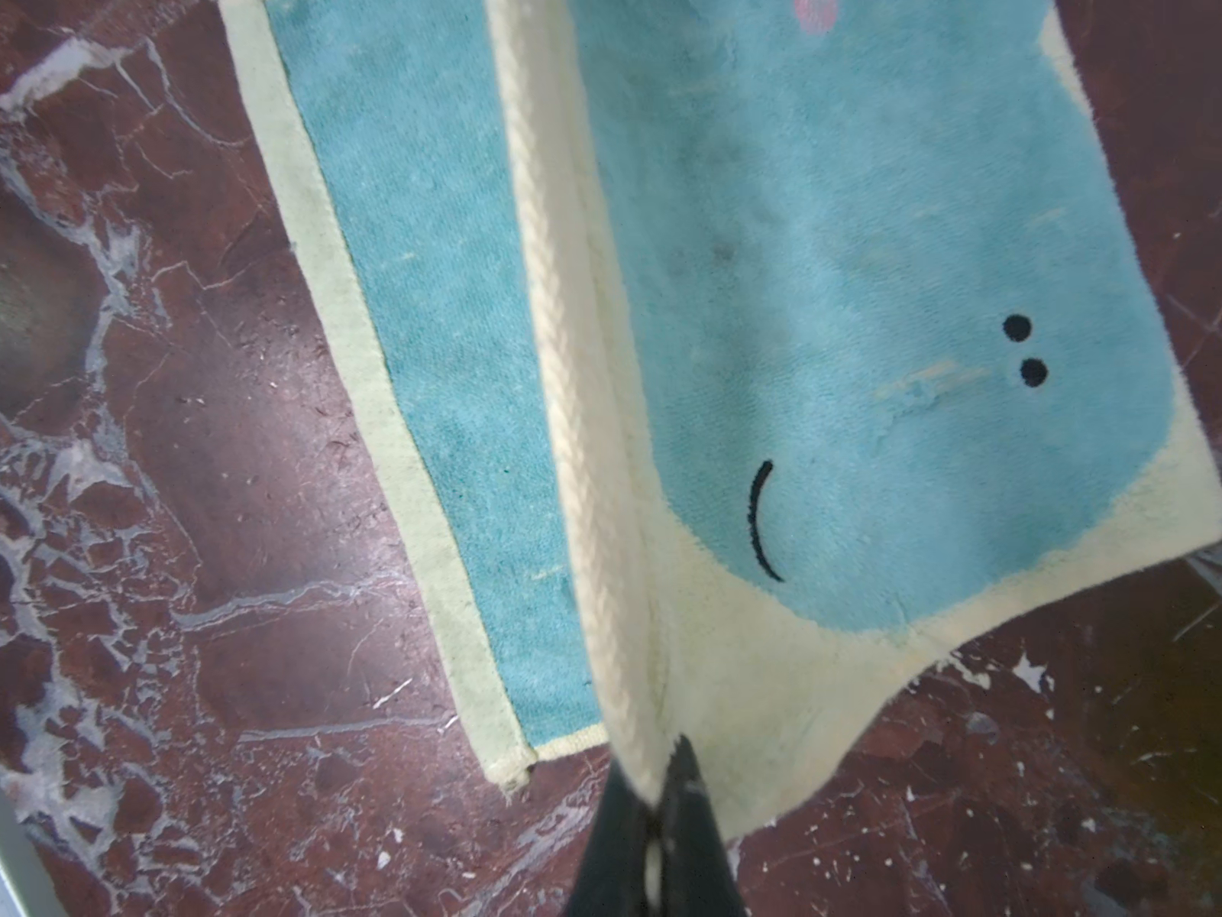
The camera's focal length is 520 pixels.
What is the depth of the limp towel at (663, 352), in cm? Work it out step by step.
Physical size: about 25.4 cm
Endpoints: (373, 454), (1115, 194)
Apparent size = sqrt((1115 - 373)^2 + (454 - 194)^2) = 786 px
Depth = focal length * physical size / apparent size = 520 * 25.4 / 786 = 16.8 cm
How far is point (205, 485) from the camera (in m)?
0.166
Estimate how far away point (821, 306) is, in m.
0.161
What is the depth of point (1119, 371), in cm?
16.8
